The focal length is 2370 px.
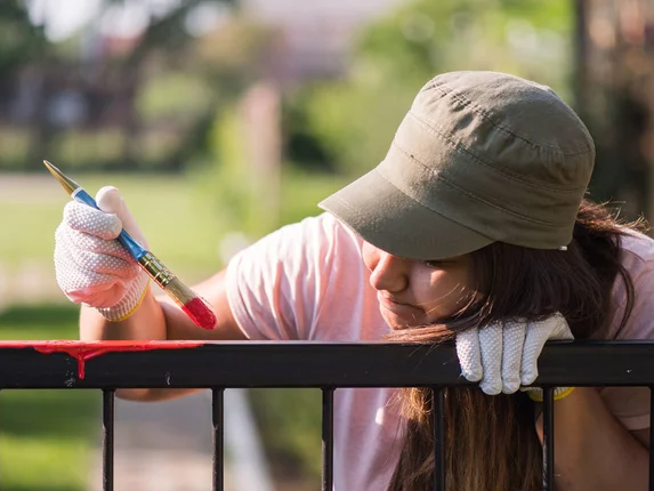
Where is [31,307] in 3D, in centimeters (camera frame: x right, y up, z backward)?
(-336, -71, -2699)

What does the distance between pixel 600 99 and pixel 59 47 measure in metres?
51.8

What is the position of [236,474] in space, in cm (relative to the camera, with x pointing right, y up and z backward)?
(-47, -120, -1243)

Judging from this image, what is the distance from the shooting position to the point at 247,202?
38286 millimetres

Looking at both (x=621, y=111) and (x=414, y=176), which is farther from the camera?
(x=621, y=111)

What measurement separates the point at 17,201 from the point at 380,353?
62602 millimetres

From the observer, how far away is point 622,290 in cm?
404

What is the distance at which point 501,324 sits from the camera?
3400 mm

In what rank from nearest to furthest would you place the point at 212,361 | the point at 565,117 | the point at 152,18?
the point at 212,361 → the point at 565,117 → the point at 152,18

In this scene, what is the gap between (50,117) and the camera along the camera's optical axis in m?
75.0

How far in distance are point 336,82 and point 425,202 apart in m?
73.5

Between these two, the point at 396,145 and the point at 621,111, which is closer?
the point at 396,145

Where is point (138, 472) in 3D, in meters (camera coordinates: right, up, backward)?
(-1.06, -1.28, -13.42)

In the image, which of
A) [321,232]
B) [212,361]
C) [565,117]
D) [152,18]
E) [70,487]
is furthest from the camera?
[152,18]

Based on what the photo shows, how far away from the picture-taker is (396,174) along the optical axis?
3.78 meters

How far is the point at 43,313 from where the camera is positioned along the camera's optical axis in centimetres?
2614

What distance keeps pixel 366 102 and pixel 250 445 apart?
29.8 metres

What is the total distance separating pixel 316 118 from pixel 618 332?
66195 millimetres

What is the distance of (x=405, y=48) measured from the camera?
63.9 meters

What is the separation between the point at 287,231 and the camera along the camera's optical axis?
14.5ft

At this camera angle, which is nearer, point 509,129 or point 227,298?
point 509,129

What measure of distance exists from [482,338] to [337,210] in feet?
1.73

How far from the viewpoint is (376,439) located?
4.18 m
